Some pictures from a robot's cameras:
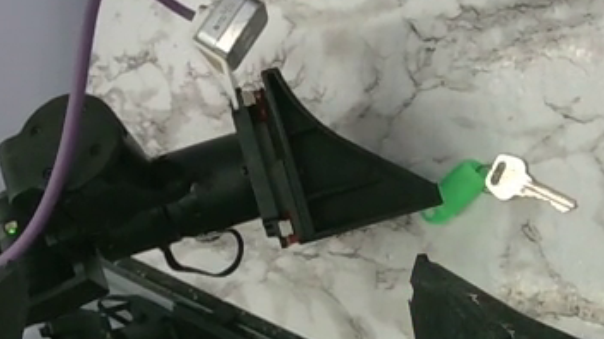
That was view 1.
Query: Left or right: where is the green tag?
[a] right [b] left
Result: a
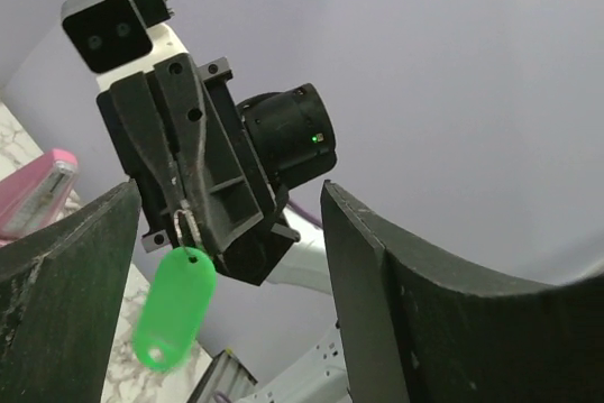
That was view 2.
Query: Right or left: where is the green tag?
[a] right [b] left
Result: b
